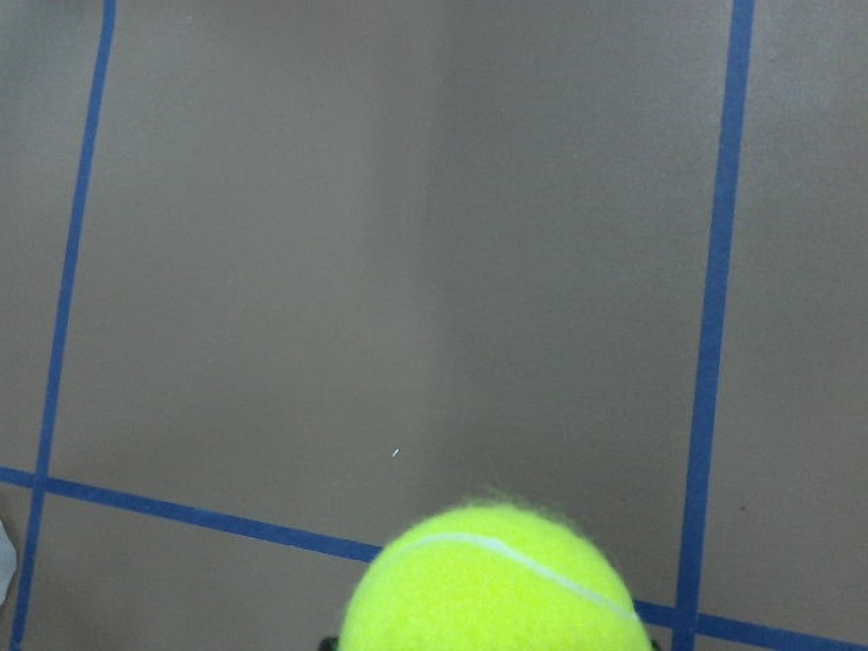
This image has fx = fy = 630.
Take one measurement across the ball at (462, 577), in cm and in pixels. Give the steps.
Actual size ~ 6.2 cm
Edge pixels: (362, 577), (619, 577)
Apparent size = 619 - 362 = 257 px
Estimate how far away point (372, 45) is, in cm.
37.5
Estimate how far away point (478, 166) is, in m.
0.351
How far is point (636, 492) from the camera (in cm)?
31.3
